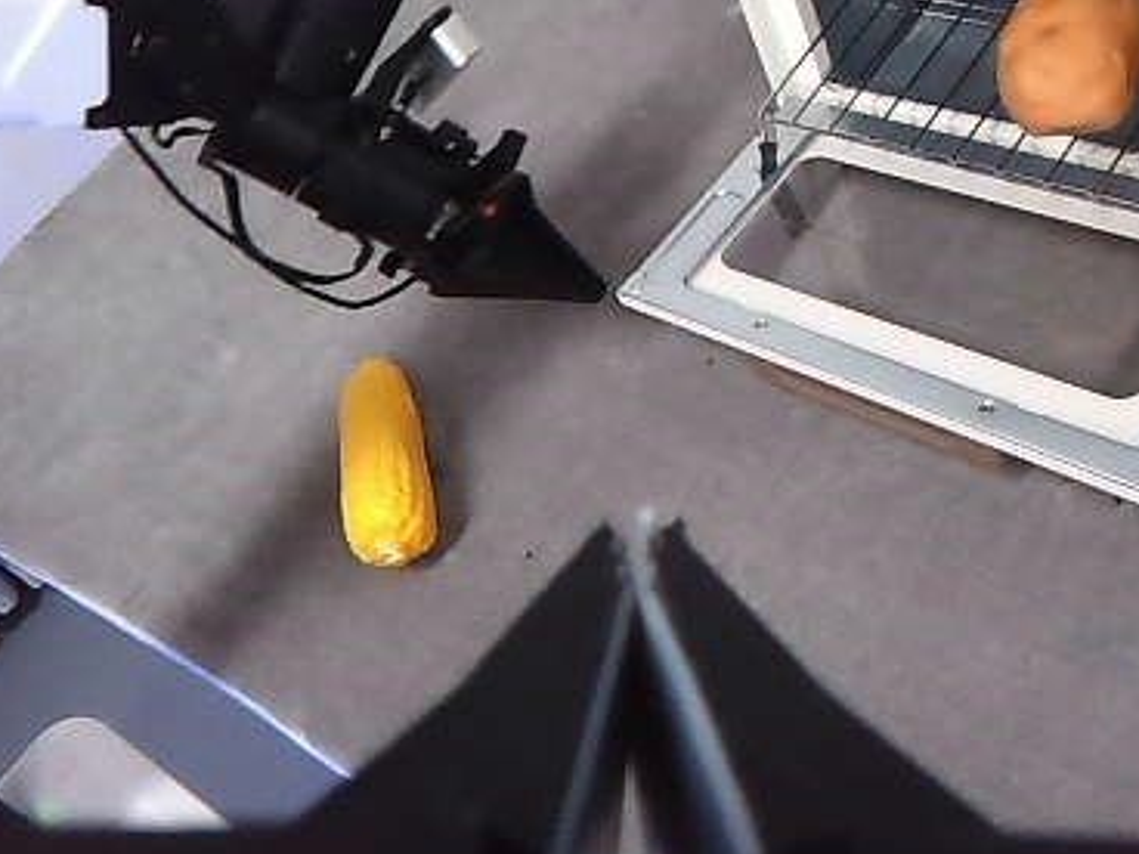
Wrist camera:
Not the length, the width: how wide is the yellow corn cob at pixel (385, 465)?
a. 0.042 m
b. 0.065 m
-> a
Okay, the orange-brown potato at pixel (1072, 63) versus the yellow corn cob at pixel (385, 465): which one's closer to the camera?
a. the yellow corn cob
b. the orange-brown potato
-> b
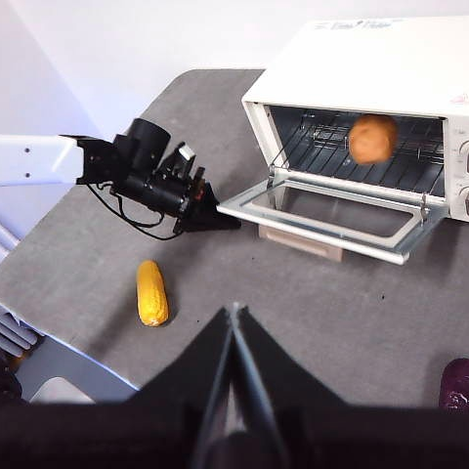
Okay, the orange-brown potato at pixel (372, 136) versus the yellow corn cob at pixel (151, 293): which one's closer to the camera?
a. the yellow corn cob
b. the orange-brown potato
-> b
